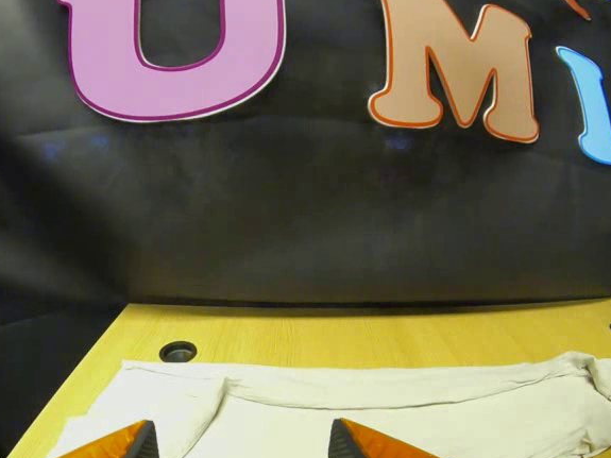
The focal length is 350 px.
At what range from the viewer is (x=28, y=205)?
37.7 cm

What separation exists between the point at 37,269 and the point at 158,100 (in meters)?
0.348

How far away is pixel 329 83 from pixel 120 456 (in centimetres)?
41.3

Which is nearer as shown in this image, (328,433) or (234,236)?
(328,433)

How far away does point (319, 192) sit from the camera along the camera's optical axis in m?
0.426

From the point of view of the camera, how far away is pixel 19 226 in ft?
1.240

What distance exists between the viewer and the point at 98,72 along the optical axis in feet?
1.058

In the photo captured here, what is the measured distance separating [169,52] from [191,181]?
18.8 cm

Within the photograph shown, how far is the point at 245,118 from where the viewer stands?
37.6cm

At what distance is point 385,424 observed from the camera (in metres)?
0.299

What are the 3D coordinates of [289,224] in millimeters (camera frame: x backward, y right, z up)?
(-443, -20, 6)

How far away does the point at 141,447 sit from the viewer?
91mm

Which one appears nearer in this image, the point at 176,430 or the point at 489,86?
the point at 176,430

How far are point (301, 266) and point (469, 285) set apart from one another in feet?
0.927

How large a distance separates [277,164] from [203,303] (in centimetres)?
27.8

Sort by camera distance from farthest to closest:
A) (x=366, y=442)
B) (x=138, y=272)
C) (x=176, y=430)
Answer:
(x=138, y=272), (x=176, y=430), (x=366, y=442)

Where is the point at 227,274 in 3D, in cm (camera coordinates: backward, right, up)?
(-47.3, -11.1, -7.4)

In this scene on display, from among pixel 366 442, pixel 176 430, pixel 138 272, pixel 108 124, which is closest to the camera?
pixel 366 442

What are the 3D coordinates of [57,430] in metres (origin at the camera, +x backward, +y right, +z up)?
(-0.236, -0.269, -0.247)

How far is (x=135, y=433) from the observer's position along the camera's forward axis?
0.099 m

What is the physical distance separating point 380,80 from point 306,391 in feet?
1.373

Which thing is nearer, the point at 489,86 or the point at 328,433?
the point at 328,433

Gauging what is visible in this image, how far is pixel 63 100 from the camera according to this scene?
328 millimetres
